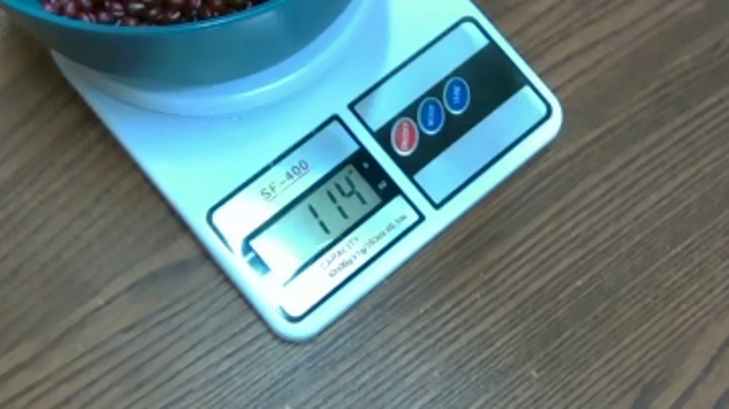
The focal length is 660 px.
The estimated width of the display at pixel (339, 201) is 2.2 centimetres.
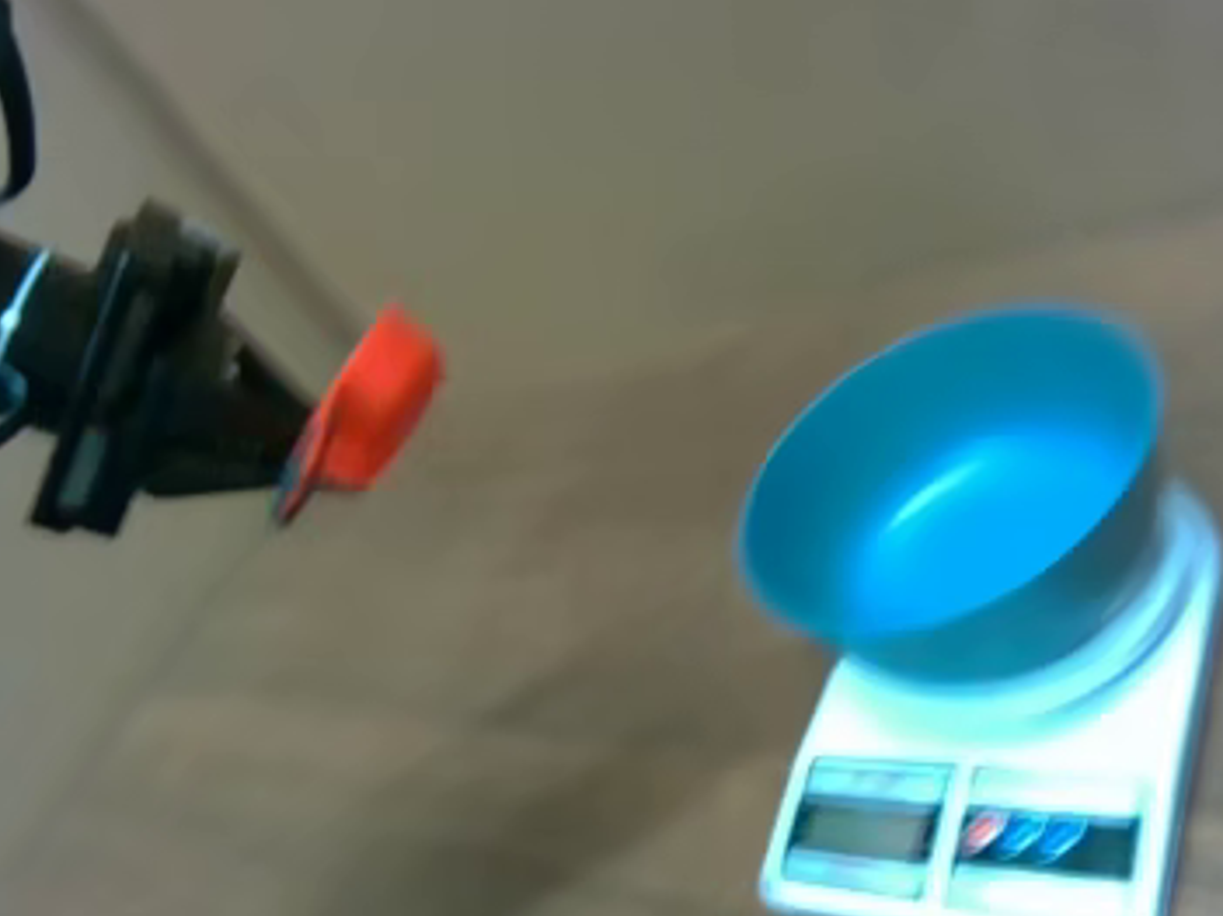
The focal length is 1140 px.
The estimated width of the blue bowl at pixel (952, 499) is 16.5 centimetres.
